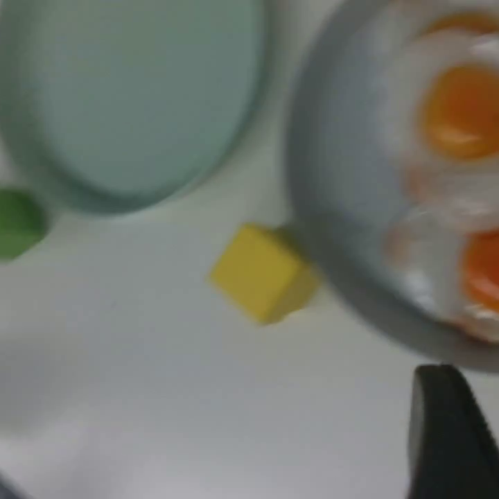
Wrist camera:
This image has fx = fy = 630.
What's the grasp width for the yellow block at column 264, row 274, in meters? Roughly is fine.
about 0.05 m
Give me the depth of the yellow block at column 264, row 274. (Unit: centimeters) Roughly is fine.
about 28 cm
